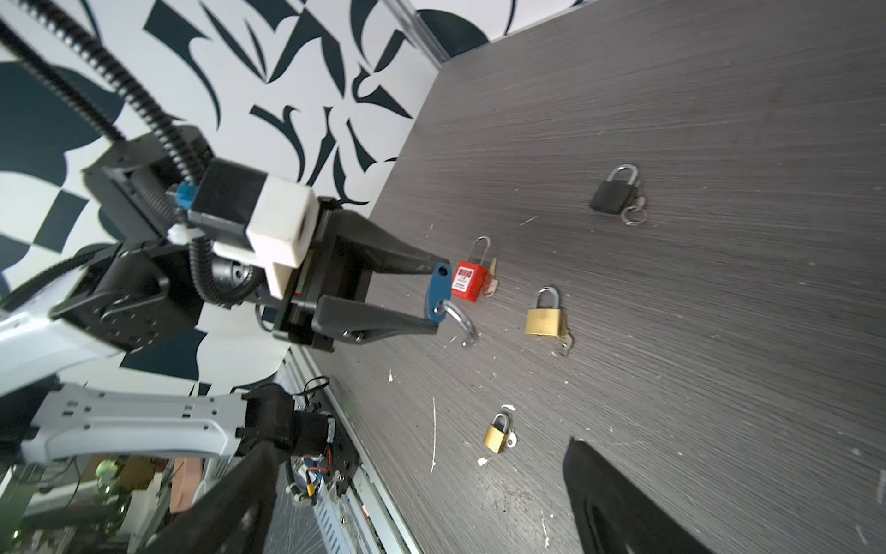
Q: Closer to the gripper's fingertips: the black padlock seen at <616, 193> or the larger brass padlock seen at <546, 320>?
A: larger brass padlock
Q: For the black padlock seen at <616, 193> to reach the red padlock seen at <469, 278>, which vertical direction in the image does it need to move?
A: down
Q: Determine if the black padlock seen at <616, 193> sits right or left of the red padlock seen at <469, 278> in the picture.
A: right
